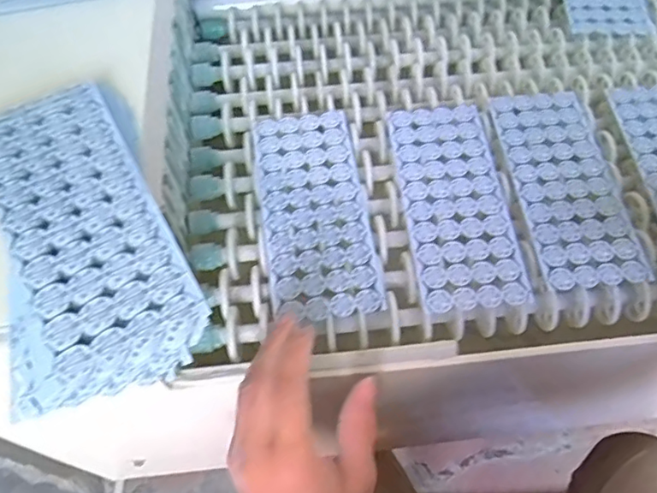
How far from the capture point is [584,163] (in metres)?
0.476

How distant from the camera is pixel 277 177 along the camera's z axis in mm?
478

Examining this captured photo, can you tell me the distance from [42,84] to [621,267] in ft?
1.488

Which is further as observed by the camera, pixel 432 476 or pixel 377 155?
pixel 432 476

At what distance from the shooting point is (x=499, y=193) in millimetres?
462

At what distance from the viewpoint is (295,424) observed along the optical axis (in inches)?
12.00

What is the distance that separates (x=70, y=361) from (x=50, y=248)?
7.1 centimetres

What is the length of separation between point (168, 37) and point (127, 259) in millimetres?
262

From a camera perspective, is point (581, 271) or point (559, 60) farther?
point (559, 60)

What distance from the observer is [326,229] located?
45.0 cm

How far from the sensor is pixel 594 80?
550 millimetres

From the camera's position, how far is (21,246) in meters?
0.323

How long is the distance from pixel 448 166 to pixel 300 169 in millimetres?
126

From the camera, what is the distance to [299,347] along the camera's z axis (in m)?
0.324

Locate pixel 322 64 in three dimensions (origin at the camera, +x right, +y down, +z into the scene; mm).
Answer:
(-5, -180, 560)

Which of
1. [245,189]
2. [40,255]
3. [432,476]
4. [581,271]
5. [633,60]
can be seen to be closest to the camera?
[40,255]

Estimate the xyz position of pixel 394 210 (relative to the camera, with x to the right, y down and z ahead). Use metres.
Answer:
(0.056, -0.030, 0.474)

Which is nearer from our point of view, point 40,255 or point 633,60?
point 40,255

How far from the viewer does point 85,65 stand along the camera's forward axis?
1.410 ft

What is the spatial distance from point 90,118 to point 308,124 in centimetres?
19.5

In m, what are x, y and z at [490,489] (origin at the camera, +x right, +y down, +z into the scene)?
(0.358, 0.535, 1.234)

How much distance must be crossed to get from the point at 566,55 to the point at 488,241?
0.872 ft

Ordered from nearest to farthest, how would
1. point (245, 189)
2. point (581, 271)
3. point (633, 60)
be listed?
point (581, 271) → point (245, 189) → point (633, 60)
